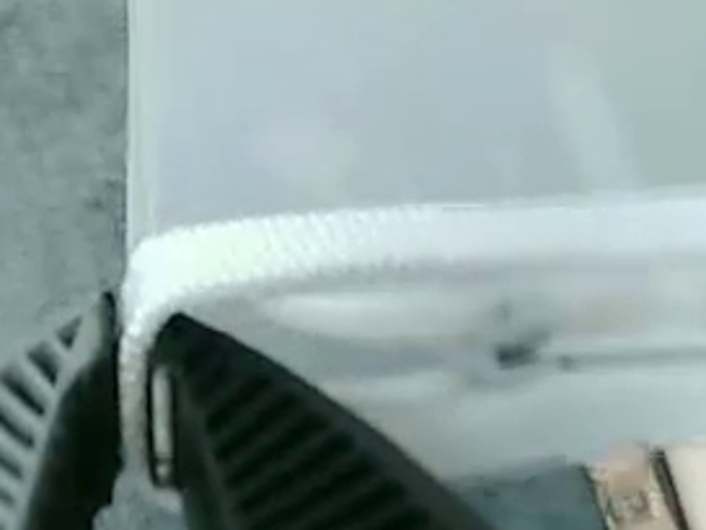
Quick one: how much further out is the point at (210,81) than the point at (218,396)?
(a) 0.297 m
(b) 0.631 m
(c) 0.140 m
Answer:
c
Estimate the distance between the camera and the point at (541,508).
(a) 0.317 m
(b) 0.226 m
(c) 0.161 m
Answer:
b
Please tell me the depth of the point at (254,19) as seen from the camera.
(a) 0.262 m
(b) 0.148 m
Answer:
a
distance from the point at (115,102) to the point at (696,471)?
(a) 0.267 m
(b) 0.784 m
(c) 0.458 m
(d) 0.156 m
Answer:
d
